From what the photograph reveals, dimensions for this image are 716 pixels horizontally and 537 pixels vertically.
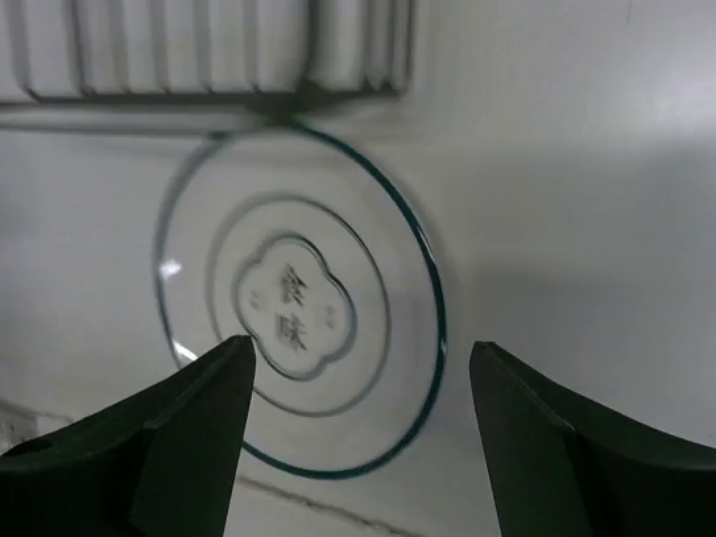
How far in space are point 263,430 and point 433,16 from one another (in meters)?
0.228

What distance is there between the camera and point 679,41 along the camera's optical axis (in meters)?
0.163

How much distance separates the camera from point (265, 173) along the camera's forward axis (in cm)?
26.1

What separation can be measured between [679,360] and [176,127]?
265mm

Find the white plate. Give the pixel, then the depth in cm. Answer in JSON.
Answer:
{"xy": [299, 301], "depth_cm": 26.4}

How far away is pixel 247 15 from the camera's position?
250 millimetres

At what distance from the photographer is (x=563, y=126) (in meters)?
0.185

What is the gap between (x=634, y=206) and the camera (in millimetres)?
178

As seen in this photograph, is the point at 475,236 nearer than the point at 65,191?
Yes

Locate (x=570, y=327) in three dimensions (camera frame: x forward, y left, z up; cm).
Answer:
(19.6, -8.1, -2.3)

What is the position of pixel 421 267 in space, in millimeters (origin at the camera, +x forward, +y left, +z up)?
(225, -28, 1)

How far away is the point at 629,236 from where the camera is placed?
18.0 cm

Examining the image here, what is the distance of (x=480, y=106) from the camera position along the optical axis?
0.655ft

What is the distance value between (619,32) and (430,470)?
0.195 metres

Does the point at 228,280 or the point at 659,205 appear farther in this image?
the point at 228,280

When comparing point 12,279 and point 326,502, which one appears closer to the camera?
point 326,502

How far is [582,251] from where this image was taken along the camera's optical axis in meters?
0.190

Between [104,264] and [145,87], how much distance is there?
12.2 centimetres
